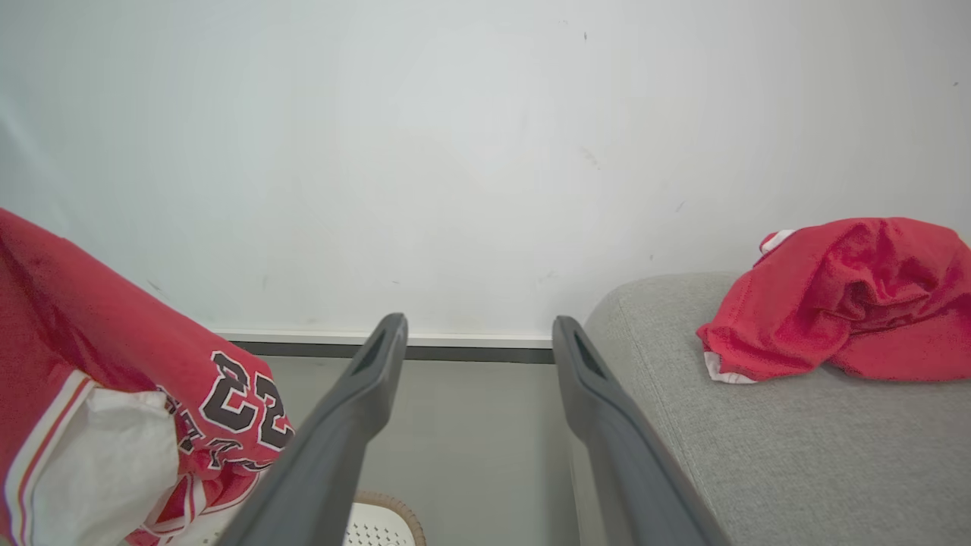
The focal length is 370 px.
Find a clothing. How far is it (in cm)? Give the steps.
Pixel: (851, 300)
Edges: (833, 222), (834, 365)
Span in the image = sqrt((834 - 833)**2 + (365 - 222)**2) = 143 px
Actual span ~ 10.1 cm
Depth = focal length * actual span / span in the image = 370 * 10.1 / 143 = 26.1 cm
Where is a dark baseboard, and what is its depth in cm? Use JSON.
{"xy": [457, 351], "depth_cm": 80.9}
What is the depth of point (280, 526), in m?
0.055
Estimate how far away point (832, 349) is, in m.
0.250
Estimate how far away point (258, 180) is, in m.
0.647
